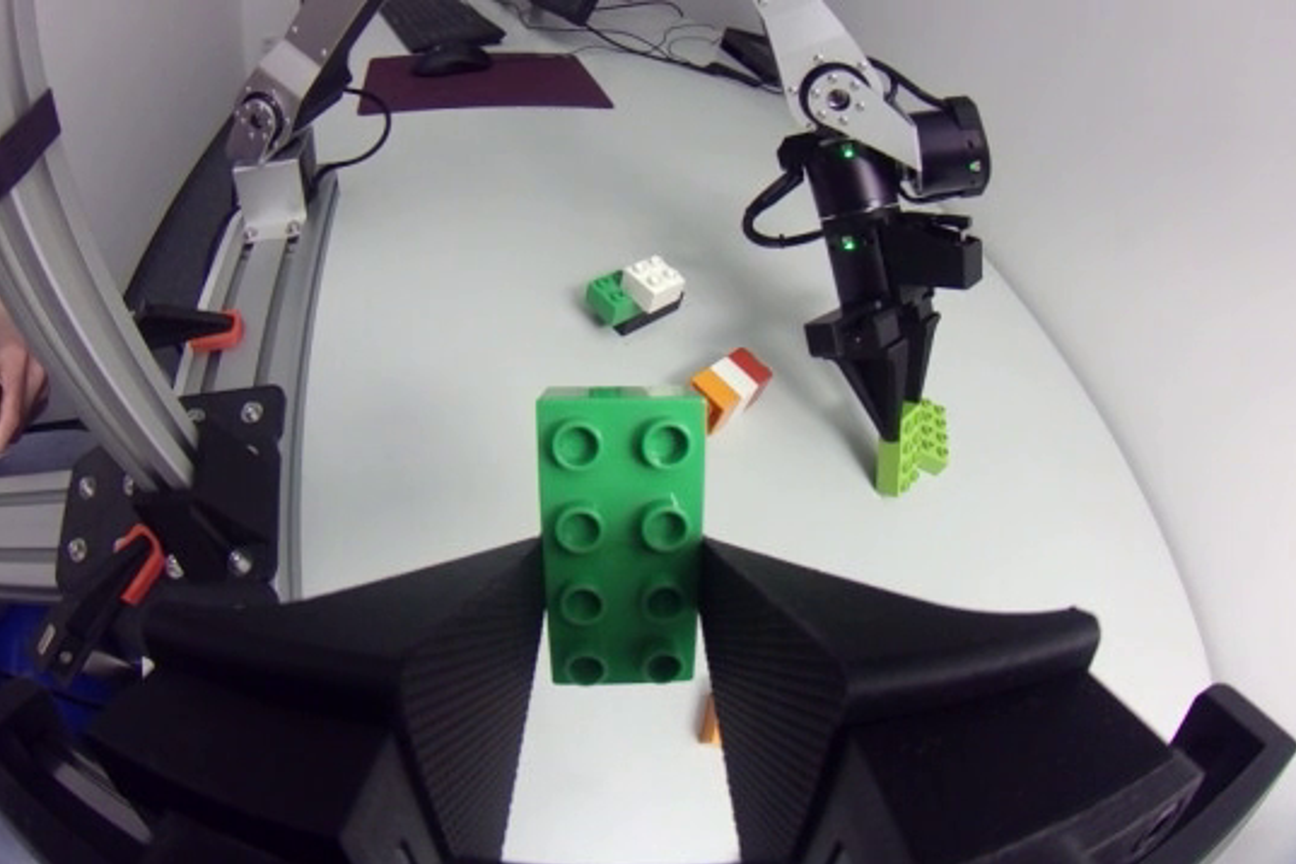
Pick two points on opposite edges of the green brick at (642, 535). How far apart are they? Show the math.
Actual size ≈ 3.0 cm
Edges: (541, 537), (700, 534)
Apparent size = sqrt((700 - 541)^2 + (537 - 534)^2) = 159 px
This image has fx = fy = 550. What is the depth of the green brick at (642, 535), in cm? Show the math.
Depth = focal length * actual size / apparent size = 550 * 3.0 / 159 = 10.4 cm
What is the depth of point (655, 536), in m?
0.100
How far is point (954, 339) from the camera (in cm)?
53.0
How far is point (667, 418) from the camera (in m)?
0.098
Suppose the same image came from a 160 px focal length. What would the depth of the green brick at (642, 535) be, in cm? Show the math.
Depth = focal length * actual size / apparent size = 160 * 3.0 / 159 = 3.0 cm
